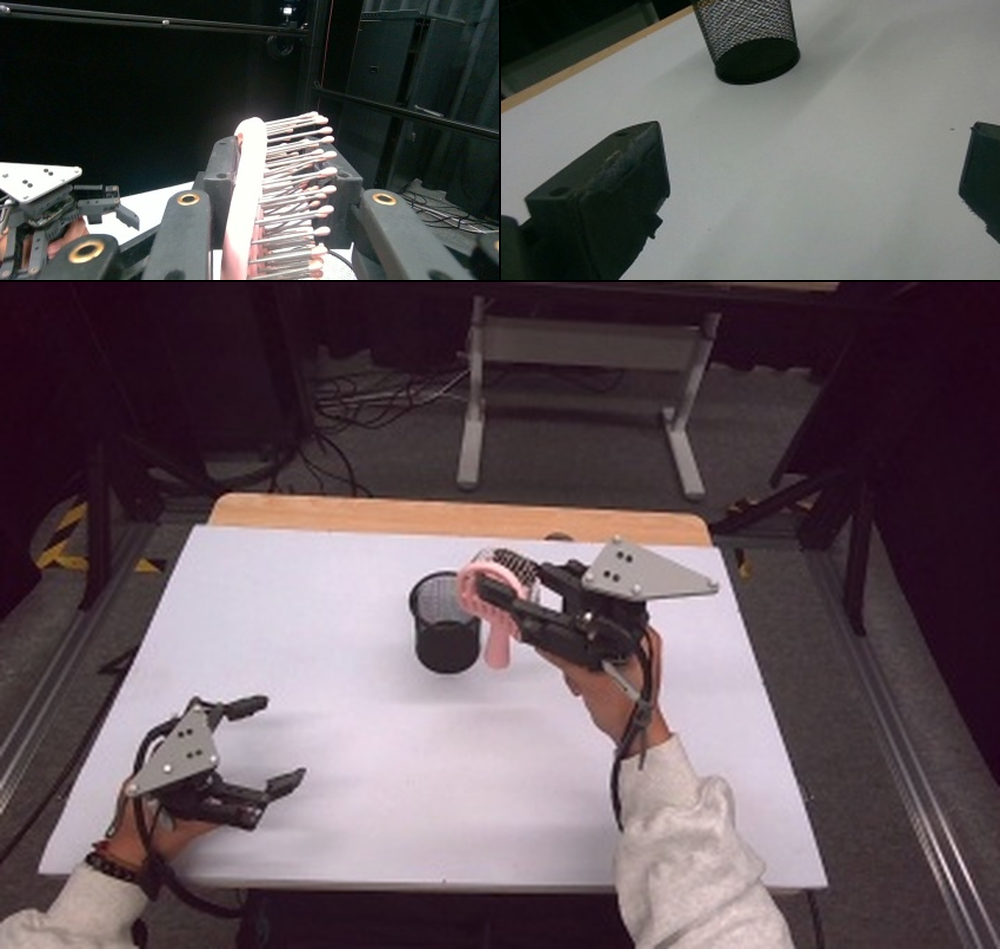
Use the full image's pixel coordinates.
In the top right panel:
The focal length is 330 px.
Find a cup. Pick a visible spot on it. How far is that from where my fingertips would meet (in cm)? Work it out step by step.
Where the fingertips would meet: pixel (807, 135), depth ≈ 10.8 cm
Cup: pixel (745, 20), depth ≈ 26.5 cm
Forward = object depth - fingertip depth = 26.5 - 10.8 = 15.7 cm
Right of the fingertips ≈ -4.3 cm
Down from the fingertips ≈ -10.0 cm
Total distance = √(forward² + right² + down²) = √(15.7² + (-4.3)² + (-10.0)²) = 19.1 cm
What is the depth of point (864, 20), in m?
0.359
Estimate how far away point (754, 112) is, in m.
0.257
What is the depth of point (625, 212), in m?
0.073
